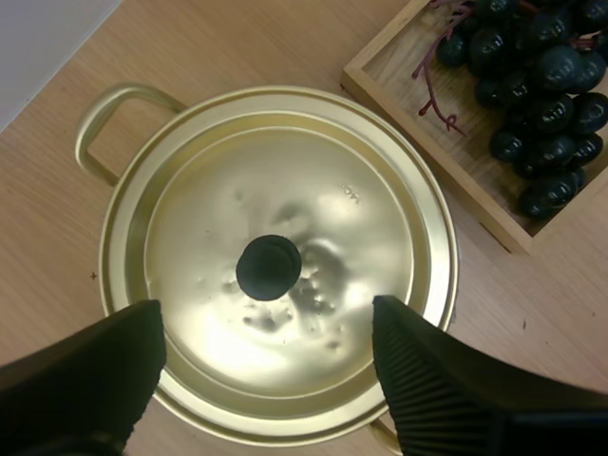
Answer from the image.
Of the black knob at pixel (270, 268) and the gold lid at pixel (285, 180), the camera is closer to the black knob.
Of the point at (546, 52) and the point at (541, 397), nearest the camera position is the point at (541, 397).
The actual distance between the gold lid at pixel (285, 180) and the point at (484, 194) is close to 4.9 inches.
